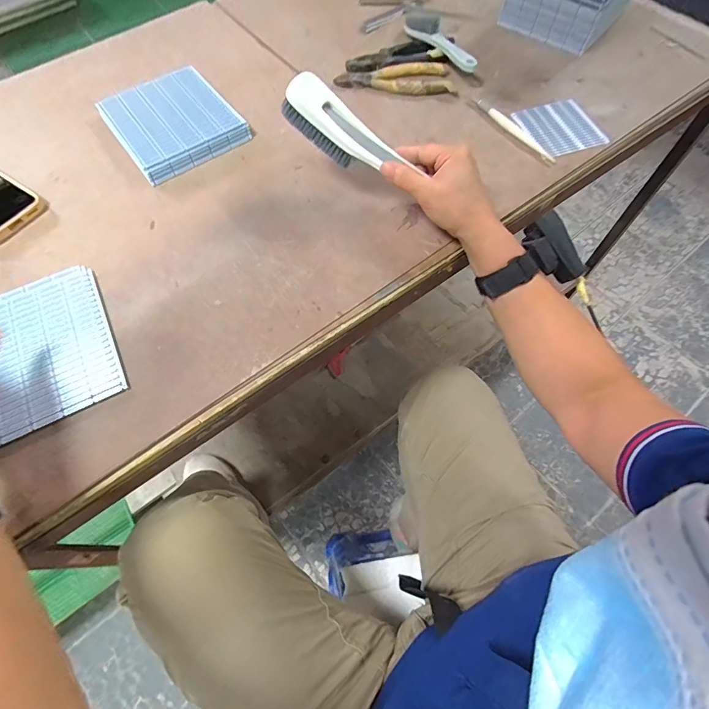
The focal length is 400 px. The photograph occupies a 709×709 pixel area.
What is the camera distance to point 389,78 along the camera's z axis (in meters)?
0.566

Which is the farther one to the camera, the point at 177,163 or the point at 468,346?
the point at 468,346

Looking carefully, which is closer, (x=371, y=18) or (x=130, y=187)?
(x=130, y=187)

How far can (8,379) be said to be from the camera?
1.195 feet

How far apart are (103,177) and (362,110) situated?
34.5 centimetres

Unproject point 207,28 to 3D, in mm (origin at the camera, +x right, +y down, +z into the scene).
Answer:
(-230, -512, 624)

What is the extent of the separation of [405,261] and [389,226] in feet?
0.176

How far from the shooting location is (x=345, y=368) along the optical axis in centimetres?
92.5

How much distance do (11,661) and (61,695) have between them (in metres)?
0.038

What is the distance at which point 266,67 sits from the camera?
0.586 metres

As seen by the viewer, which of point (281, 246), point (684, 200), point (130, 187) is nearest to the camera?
point (281, 246)

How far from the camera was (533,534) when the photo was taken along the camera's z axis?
484 millimetres

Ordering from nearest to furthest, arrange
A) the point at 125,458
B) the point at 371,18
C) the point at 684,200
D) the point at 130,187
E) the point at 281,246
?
the point at 125,458
the point at 281,246
the point at 130,187
the point at 371,18
the point at 684,200

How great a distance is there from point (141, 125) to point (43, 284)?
242 mm

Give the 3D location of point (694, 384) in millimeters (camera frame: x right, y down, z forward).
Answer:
(994, 87, 1162)

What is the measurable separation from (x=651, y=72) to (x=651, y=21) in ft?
0.485

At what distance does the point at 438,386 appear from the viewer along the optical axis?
2.024 ft

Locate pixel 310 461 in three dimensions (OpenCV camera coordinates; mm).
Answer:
(-92, 225, 837)

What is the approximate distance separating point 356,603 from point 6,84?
0.913 metres

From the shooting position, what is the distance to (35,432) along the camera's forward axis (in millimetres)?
344

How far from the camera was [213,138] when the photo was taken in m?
0.498

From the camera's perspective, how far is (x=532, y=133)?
507 mm

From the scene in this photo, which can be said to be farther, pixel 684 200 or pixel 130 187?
pixel 684 200
